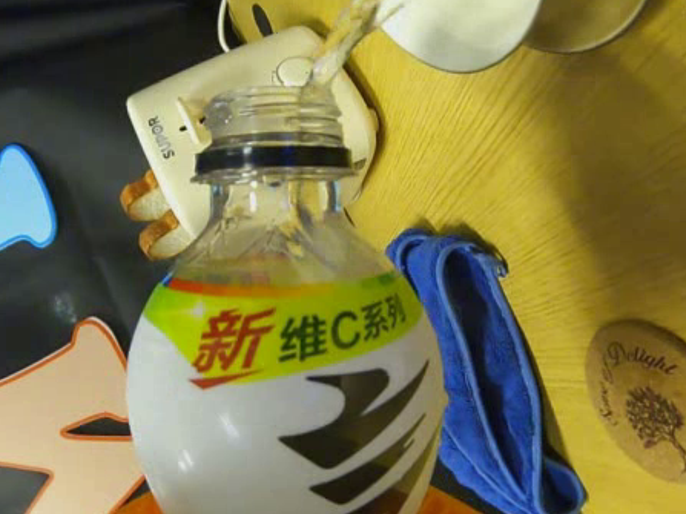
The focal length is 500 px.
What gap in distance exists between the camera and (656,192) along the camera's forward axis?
0.483ft

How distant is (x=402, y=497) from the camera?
7.6 cm

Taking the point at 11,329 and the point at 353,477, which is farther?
the point at 11,329

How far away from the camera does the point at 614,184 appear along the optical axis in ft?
0.544

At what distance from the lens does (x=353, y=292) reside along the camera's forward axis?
0.252 ft

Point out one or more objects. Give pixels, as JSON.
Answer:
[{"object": "water bottle", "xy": [286, 434]}, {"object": "round wooden coaster", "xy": [662, 421]}]

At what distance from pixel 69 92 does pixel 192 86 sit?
0.439 metres

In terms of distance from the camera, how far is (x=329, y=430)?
6.7 cm

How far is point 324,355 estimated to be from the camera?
69mm

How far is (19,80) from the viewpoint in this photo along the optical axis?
55.8 cm

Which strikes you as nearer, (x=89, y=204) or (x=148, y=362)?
(x=148, y=362)

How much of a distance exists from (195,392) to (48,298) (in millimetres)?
620

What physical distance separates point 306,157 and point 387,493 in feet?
0.220

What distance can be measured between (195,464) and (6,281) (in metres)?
0.643

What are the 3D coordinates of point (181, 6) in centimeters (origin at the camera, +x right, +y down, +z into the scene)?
(-23.4, -43.3, 62.7)

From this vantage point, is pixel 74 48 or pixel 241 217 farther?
pixel 74 48

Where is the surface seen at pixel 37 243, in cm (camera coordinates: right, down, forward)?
(-40.4, -2.4, 56.4)

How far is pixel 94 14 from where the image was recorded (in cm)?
59.1
